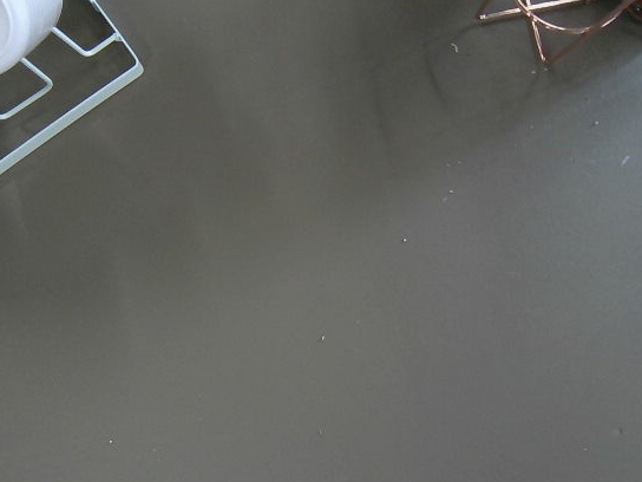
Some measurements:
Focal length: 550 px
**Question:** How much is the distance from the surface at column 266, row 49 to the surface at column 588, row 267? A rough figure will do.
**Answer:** ~27 cm

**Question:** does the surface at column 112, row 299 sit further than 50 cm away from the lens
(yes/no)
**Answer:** No

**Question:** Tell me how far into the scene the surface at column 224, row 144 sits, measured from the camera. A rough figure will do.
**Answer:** ~38 cm

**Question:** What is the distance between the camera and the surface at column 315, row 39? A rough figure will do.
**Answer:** ~39 cm

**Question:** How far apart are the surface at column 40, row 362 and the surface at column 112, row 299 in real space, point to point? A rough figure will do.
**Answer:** ~6 cm

